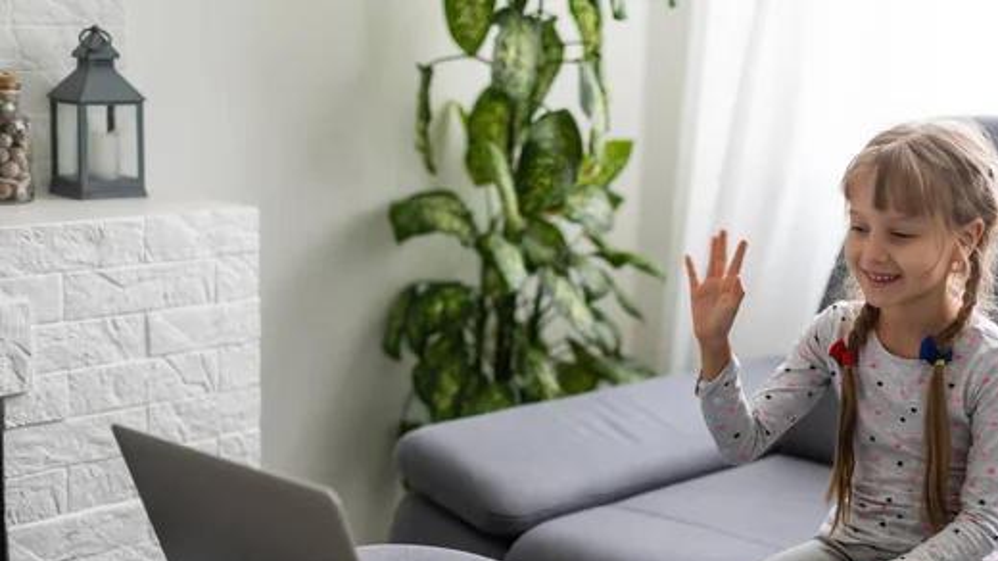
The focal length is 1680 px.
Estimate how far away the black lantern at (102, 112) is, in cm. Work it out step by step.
Endpoints: (94, 25), (99, 198)
Real size ≈ 27.1 cm
Size in the image = √((99 − 94)² + (198 − 25)²) = 173 px
Depth = focal length × real size / size in the image = 1680 × 27.1 / 173 = 263.2 cm
